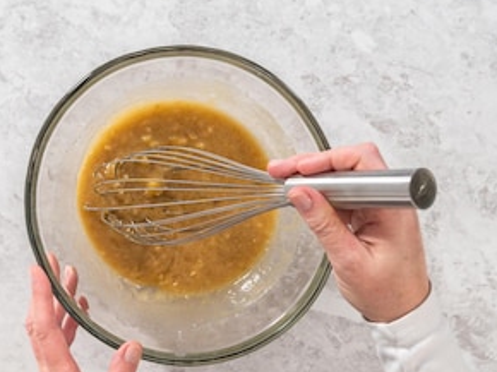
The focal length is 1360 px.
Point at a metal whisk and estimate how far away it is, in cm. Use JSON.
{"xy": [227, 194], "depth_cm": 105.5}
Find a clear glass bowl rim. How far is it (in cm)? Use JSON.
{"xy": [35, 220], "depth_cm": 106.5}
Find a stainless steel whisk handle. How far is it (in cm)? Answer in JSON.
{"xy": [371, 187], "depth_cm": 87.5}
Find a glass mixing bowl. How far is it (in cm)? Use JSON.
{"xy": [129, 300], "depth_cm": 109.5}
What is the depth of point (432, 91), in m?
1.170
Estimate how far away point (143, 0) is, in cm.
116.8
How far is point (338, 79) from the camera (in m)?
1.170
